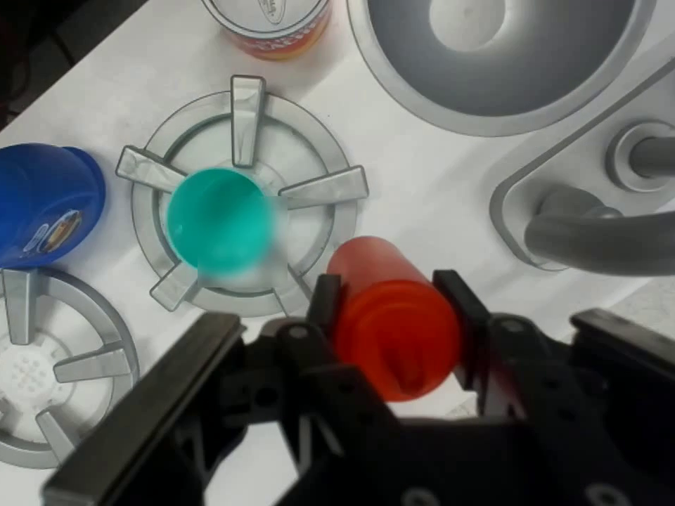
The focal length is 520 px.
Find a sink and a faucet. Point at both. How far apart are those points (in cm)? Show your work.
Sink: pixel (538, 76), depth ~ 29.9 cm
Faucet: pixel (643, 247), depth ~ 15.4 cm
Difference across the image ~ 10.7 cm
Depth difference = 29.9 - 15.4 = 14.5 cm
Total distance = sqrt(difference across the image**2 + depth difference**2) = sqrt(10.7**2 + 14.5**2) = 18.0 cm
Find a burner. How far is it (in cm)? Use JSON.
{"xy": [326, 187], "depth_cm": 27.4}
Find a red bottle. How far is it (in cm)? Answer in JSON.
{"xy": [401, 344], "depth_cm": 14.0}
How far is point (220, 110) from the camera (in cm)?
28.6
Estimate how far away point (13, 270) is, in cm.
29.4
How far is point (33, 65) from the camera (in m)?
0.706
